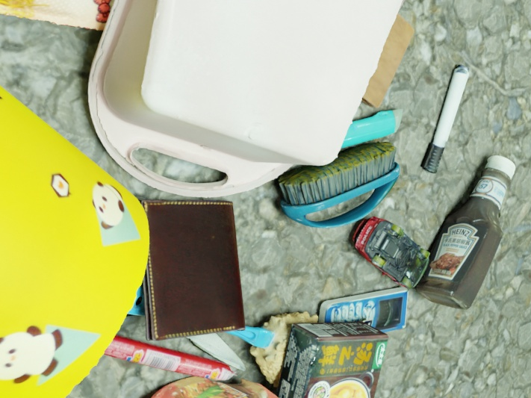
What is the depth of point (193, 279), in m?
0.600
